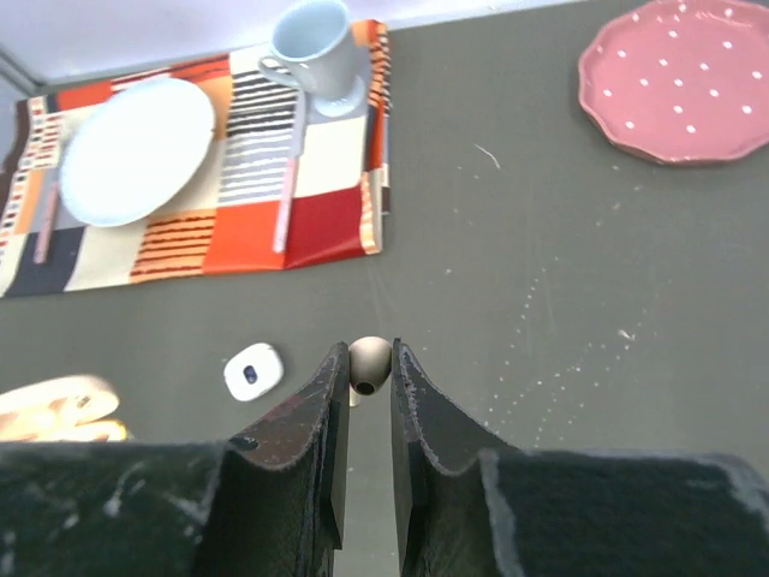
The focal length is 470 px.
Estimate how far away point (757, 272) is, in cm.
38.2
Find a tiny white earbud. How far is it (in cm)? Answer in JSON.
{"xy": [369, 351], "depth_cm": 15.0}
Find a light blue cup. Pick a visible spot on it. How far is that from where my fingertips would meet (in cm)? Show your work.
Where the fingertips would meet: pixel (372, 356), depth ~ 14.9 cm
Light blue cup: pixel (314, 42), depth ~ 50.4 cm
Ahead = object depth - fingertip depth = 50.4 - 14.9 = 35.5 cm
Right of the fingertips ~ -7.2 cm
Down from the fingertips ~ -28.9 cm
Straight-line distance = sqrt(ahead**2 + right**2 + down**2) = sqrt(35.5**2 + (-7.2)**2 + (-28.9)**2) = 46.3 cm
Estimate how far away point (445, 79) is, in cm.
53.2
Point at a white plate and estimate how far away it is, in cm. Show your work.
Location: (142, 144)
Edge pixels: (72, 214), (198, 89)
Size in pixels = sqrt((198 - 72)**2 + (214 - 89)**2) = 177 px
Real size ~ 20.8 cm
Distance = focal length * real size / size in pixels = 470 * 20.8 / 177 = 55.2 cm
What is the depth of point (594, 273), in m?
0.414
